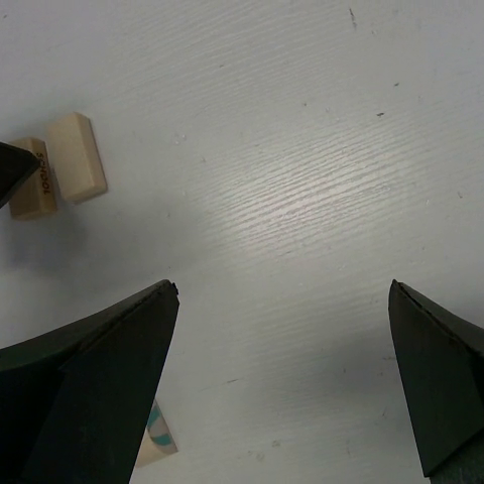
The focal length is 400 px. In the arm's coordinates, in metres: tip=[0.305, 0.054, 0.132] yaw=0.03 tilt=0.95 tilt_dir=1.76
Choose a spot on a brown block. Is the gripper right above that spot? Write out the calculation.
Brown block: pixel (71, 138)
Where the gripper would land: (326, 280)
Error right in the image ≈ -0.187 m
Error up in the image ≈ 0.101 m
Image right, in the arm's axes = (cos(yaw), sin(yaw)) = (cos(0.03), sin(0.03)) = (1.000, 0.030)
Image up, in the arm's axes = (-sin(yaw), cos(yaw)) = (-0.030, 1.000)
Move = error right × image right + error up × image up = -0.187 × (1.000, 0.030) + 0.101 × (-0.030, 1.000) = (-0.190, 0.095) m
Goal = tip + move = (0.305, 0.054) + (-0.190, 0.095) = (0.115, 0.149) m
Length of the move = √((-0.190)² + 0.095²) = 0.212 m
Lined up (within 0.02 m)? 0.212 ≥ 0.02, so no
